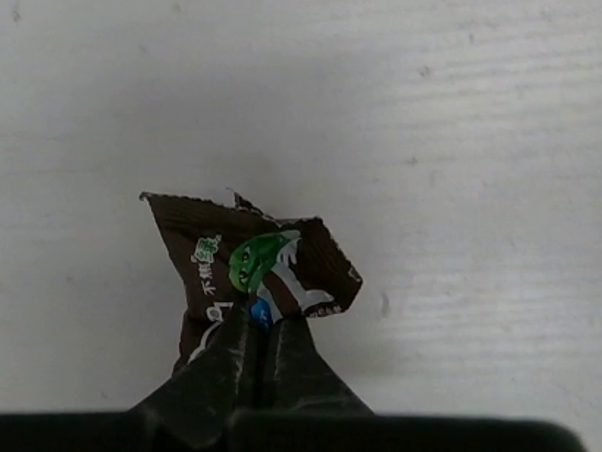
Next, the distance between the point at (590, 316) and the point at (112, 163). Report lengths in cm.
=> Approx. 14.1 cm.
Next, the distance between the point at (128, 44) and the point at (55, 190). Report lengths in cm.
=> Approx. 4.5 cm.
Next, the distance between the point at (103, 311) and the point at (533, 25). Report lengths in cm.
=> Approx. 14.1 cm.
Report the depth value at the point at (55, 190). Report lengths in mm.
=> Approx. 162 mm.
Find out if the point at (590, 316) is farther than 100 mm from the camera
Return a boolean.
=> True
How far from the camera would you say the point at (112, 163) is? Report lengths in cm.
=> Approx. 16.0 cm.
